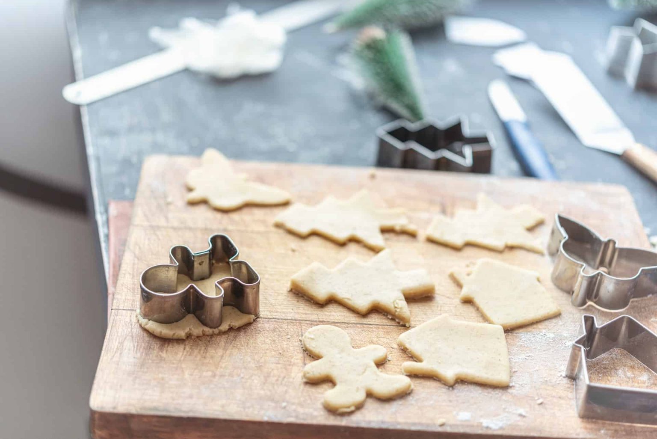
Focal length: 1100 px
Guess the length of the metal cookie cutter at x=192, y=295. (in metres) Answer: Somewhere around 0.066 metres.
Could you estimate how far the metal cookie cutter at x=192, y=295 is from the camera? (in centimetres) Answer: The metal cookie cutter at x=192, y=295 sits about 60.5 centimetres away.
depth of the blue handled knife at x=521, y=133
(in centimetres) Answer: The blue handled knife at x=521, y=133 sits about 81.4 centimetres away.
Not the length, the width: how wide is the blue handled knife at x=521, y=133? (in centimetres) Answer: I'd say 1.7 centimetres.
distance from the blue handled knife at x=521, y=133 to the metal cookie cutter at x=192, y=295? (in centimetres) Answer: About 32.0 centimetres apart.
